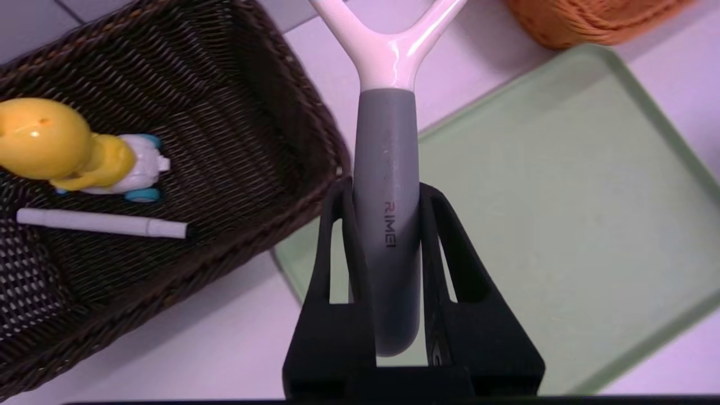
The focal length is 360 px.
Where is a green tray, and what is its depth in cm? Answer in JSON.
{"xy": [562, 197], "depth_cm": 34.0}
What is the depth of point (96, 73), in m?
0.273
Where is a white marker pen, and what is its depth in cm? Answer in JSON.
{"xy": [102, 223], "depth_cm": 30.1}
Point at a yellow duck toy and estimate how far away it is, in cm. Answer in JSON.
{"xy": [67, 149], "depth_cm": 23.2}
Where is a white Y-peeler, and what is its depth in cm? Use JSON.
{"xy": [387, 140], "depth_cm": 9.7}
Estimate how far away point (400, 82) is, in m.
0.098
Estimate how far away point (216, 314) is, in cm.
32.8
